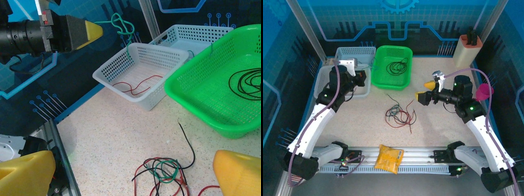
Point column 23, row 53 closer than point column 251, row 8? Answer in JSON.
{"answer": true}
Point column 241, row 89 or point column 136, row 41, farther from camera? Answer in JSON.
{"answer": "point column 136, row 41"}
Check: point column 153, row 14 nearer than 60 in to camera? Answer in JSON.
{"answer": true}
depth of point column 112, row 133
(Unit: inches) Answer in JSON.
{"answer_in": 22.1}
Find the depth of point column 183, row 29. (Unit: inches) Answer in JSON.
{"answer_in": 29.4}
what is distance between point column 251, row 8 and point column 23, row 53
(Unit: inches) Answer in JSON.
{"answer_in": 24.9}
